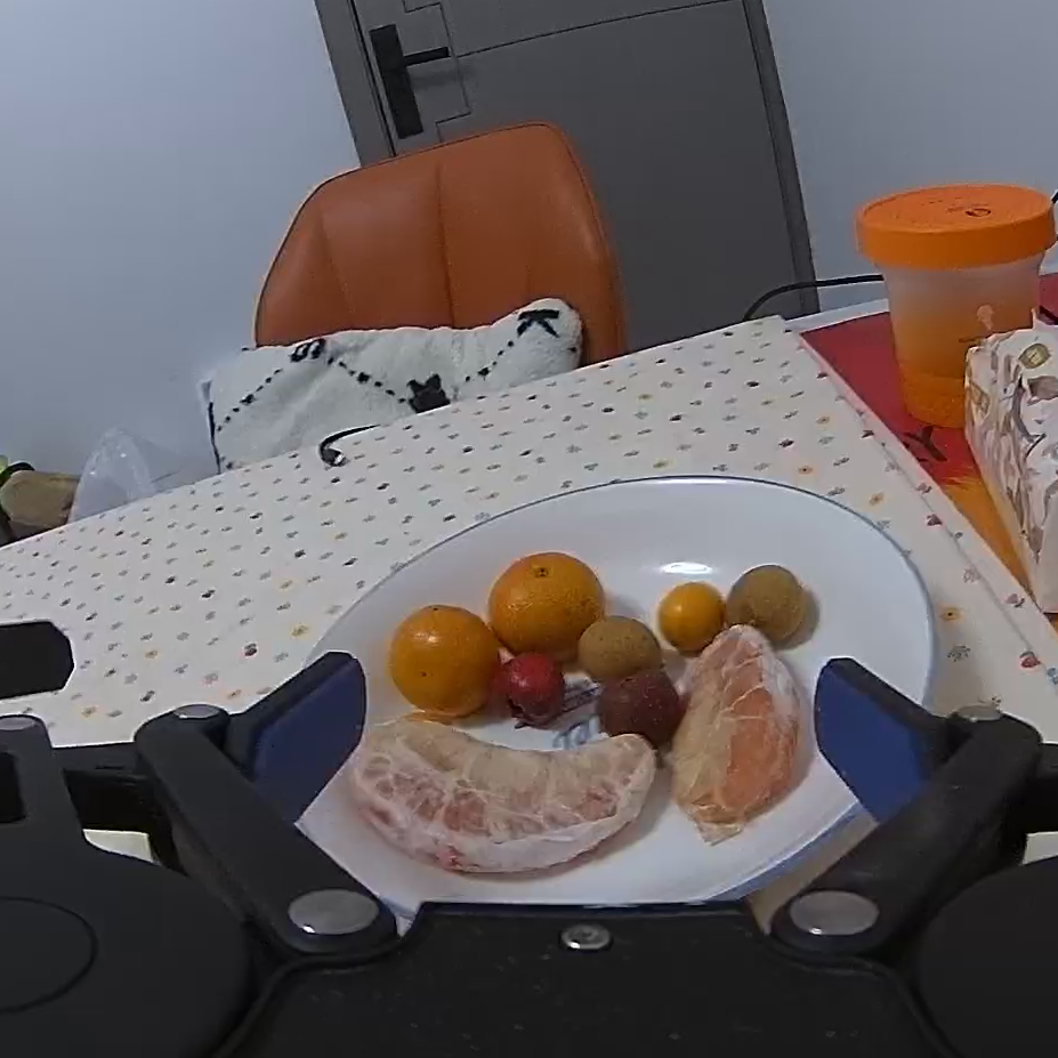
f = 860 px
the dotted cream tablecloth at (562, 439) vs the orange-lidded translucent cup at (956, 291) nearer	orange-lidded translucent cup
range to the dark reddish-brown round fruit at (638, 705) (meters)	0.25
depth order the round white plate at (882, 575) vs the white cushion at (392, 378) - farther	white cushion
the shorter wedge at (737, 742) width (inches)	2
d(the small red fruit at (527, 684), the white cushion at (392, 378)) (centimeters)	68
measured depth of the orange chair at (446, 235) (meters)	0.99
